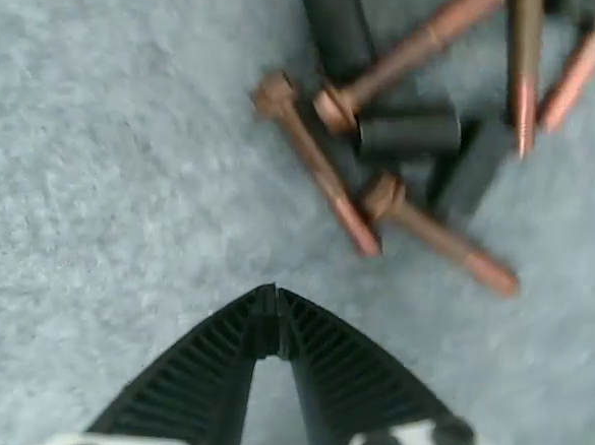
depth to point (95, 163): 173 mm.
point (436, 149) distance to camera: 158 mm.
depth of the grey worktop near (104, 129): 170 mm.
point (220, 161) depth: 174 mm.
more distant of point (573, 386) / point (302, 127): Point (573, 386).
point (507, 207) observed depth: 180 mm.
